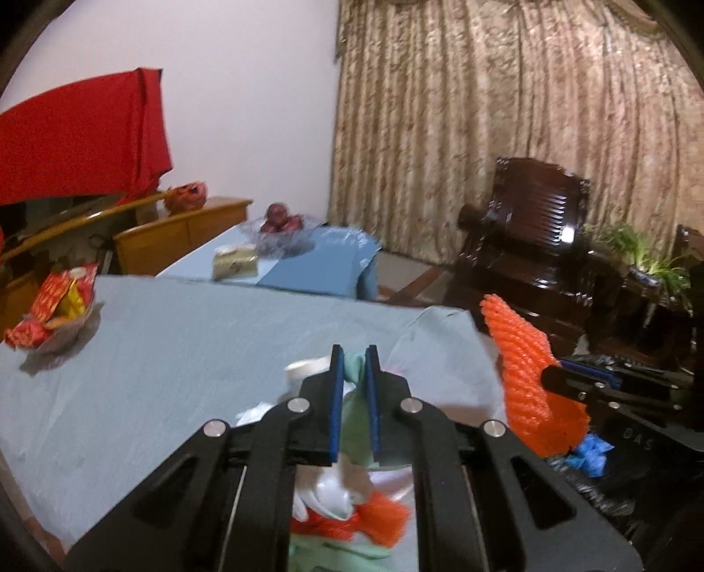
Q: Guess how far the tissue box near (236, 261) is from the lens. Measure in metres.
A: Looks like 0.624 m.
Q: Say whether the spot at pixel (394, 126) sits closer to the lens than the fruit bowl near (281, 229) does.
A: no
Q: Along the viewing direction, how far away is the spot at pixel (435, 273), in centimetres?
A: About 203.5 cm.
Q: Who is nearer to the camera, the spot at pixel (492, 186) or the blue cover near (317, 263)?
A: It looks like the blue cover near (317, 263) is nearer.
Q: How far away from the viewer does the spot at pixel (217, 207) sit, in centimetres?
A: The depth is 128.0 cm.
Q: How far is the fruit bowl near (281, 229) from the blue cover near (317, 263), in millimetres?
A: Just about 165 mm.
